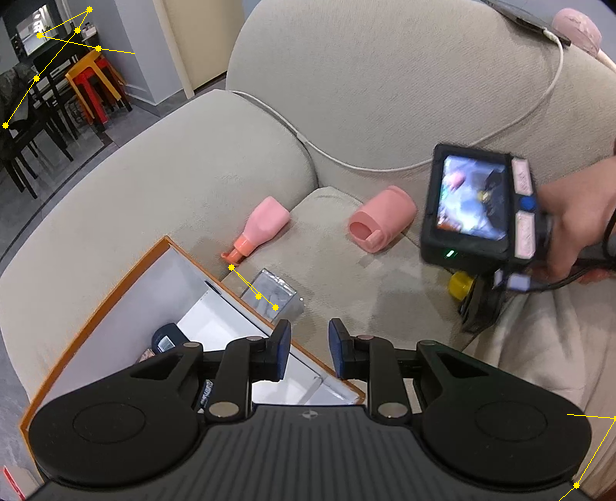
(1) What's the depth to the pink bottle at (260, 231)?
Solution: Approximately 35.2 centimetres.
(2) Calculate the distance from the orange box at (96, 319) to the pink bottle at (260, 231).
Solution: Approximately 21.6 centimetres.
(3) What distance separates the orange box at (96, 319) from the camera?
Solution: Approximately 21.0 centimetres.
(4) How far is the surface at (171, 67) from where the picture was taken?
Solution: Approximately 142.1 centimetres.
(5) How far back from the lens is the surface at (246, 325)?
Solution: Approximately 28.2 centimetres.
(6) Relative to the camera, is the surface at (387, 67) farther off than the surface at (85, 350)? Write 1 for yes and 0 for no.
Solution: 1
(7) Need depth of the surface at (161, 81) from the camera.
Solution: Approximately 144.6 centimetres.
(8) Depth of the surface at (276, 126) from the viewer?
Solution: Approximately 41.3 centimetres.
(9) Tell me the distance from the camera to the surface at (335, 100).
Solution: Approximately 31.6 centimetres.
